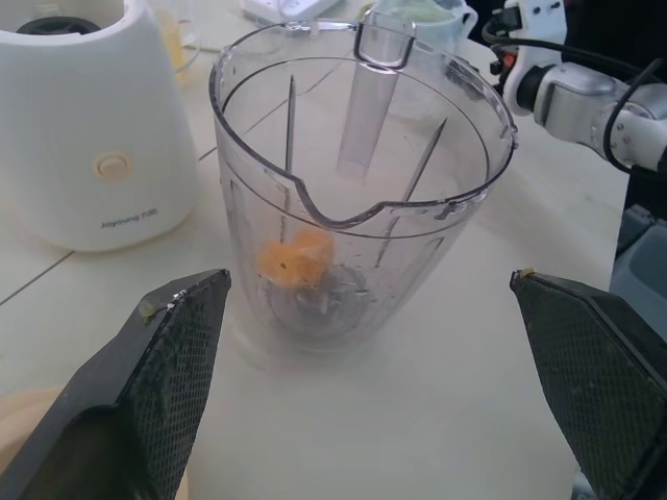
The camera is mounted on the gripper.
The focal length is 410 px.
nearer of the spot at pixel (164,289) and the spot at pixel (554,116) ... The spot at pixel (164,289).
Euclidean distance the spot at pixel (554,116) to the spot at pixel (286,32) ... 0.271 m.
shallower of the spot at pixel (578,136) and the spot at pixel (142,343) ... The spot at pixel (142,343).
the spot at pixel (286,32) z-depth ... 0.186 m.
